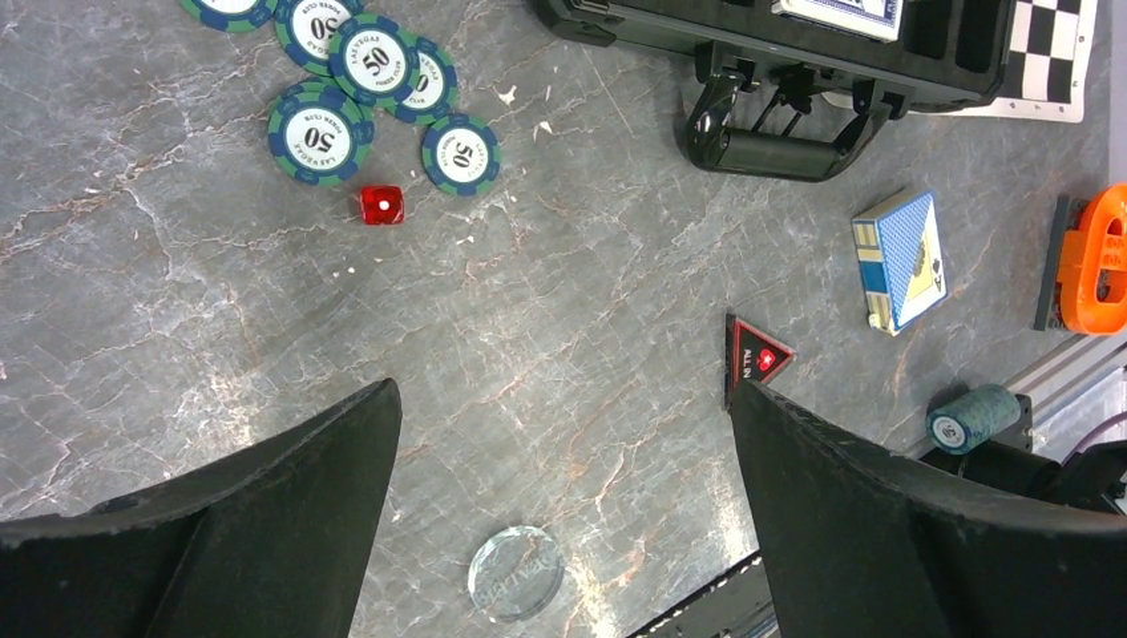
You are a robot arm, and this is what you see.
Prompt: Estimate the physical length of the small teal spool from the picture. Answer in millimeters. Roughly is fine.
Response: 82

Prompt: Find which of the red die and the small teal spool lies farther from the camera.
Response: small teal spool

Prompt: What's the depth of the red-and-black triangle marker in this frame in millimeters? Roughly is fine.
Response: 389

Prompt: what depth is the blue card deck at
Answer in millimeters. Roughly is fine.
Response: 418

